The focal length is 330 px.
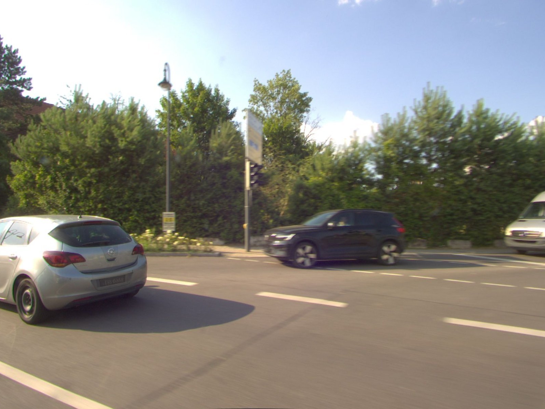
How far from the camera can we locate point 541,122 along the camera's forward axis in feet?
62.1

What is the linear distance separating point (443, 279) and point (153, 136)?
12379 millimetres

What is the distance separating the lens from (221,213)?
48.5ft

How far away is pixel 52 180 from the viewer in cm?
1592

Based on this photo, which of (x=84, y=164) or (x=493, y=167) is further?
(x=493, y=167)

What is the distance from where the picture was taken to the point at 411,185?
15678mm

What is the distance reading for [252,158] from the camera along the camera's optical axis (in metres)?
13.1

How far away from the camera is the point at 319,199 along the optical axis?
15.1m

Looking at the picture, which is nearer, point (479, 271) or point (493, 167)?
point (479, 271)

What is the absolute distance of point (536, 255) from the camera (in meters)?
14.4

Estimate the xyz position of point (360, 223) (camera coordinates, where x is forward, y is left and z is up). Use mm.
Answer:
(11105, -2850, -589)

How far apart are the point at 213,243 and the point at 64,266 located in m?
10.6

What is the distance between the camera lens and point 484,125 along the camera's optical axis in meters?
16.6

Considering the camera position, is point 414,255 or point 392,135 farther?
point 392,135

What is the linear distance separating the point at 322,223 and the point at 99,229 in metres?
6.28

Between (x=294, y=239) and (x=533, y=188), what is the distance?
614 inches

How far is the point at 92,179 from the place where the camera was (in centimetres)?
1506

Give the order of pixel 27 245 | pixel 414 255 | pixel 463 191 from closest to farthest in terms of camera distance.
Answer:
pixel 27 245 → pixel 414 255 → pixel 463 191

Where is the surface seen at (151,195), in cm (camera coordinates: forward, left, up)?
(1469, 544, 37)

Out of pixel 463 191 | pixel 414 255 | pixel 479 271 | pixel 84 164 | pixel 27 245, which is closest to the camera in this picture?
pixel 27 245

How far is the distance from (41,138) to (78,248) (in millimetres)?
15217

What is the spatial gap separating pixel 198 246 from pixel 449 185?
11.8 m

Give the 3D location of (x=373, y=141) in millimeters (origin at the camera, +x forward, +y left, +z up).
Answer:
(15958, -4663, 2815)
